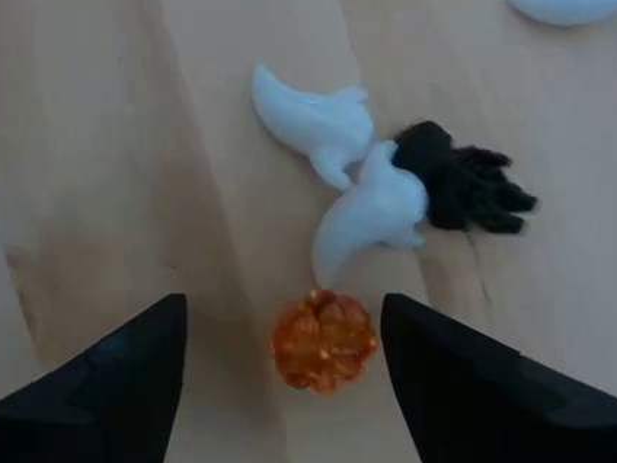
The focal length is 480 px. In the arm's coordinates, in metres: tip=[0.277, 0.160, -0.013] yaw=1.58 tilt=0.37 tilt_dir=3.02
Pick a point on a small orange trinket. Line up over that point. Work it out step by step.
Small orange trinket: at (322, 341)
Spot straight below the gripper: (290, 308)
Error right in the picture ≈ 0.006 m
Error up in the picture ≈ -0.005 m
Picture right, in the arm's axes = (cos(yaw), sin(yaw)) = (cos(1.58), sin(1.58)) = (-0.009, 1.000)
Picture up, in the arm's axes = (-sin(yaw), cos(yaw)) = (-1.000, -0.009)
Move = error right × picture right + error up × picture up = 0.006 × (-0.009, 1.000) + (-0.005) × (-1.000, -0.009) = (0.005, 0.006) m
Target = tip + move = (0.277, 0.160) + (0.005, 0.006) = (0.282, 0.166) m
Length of the move = √(0.005² + 0.006²) = 0.008 m
Lined up already (within 0.02 m)? 0.008 < 0.02, so yes
